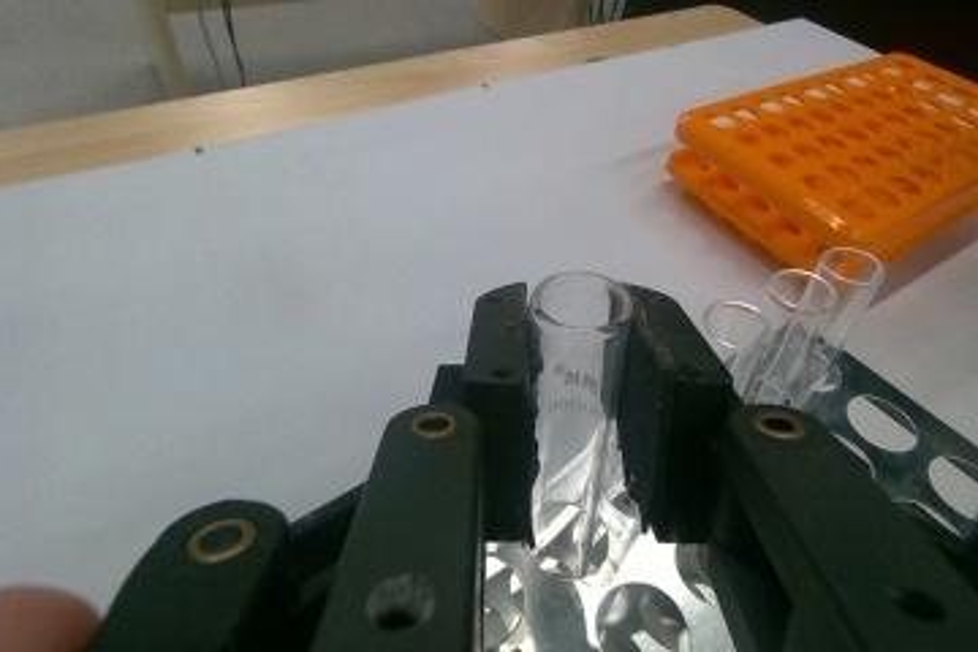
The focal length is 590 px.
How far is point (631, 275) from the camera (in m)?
0.305
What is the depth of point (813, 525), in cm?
5.7
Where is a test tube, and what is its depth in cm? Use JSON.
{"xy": [580, 305], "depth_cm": 10.2}
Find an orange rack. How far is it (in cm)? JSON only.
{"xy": [848, 156], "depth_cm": 31.5}
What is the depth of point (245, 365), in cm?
24.1
